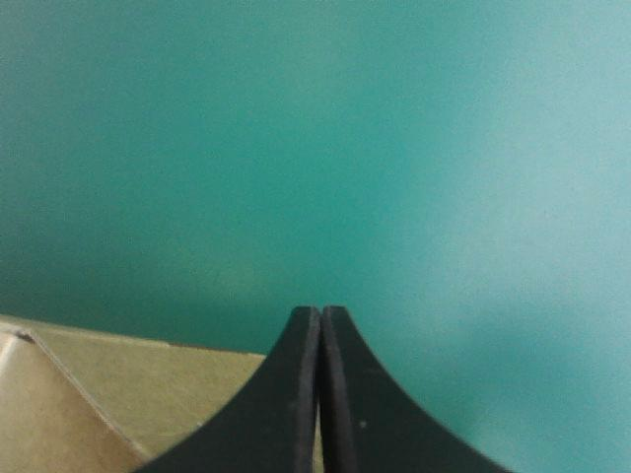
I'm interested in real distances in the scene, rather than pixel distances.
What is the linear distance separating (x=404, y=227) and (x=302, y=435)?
0.23 m

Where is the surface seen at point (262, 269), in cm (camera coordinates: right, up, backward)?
(-3.4, -3.7, -32.3)

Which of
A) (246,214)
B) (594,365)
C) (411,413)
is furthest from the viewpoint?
(246,214)

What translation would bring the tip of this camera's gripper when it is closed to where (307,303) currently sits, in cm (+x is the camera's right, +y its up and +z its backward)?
(-0.6, -2.4, -18.3)

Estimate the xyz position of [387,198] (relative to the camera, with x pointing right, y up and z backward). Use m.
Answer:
(0.045, 0.009, -0.297)

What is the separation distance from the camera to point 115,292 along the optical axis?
0.37 meters

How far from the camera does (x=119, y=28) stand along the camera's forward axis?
40.3 cm

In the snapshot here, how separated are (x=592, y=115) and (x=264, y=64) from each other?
0.21 m

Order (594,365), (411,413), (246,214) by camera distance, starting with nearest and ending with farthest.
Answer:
(411,413), (594,365), (246,214)

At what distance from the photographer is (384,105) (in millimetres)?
310

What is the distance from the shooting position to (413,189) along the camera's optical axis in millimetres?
291

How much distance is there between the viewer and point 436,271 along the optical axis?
27.6 cm

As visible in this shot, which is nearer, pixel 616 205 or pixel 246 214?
pixel 616 205

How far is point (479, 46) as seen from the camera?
0.959 ft

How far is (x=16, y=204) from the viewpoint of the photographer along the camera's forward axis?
420mm

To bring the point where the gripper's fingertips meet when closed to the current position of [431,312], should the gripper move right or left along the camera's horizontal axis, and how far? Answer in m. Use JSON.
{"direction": "right", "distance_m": 0.064}

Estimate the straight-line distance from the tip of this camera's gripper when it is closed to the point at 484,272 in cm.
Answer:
16.9

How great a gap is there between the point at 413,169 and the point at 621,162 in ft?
0.35

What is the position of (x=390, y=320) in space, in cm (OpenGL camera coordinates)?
(4.4, -6.2, -28.1)

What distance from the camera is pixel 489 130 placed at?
0.28 meters

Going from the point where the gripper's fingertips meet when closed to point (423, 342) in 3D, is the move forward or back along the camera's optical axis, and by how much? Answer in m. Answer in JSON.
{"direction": "forward", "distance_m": 0.149}

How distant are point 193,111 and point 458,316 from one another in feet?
0.79

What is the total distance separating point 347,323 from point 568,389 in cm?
18.5

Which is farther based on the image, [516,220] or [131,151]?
[131,151]

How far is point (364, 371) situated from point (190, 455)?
0.04m

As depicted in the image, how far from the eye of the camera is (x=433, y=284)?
27.5 centimetres
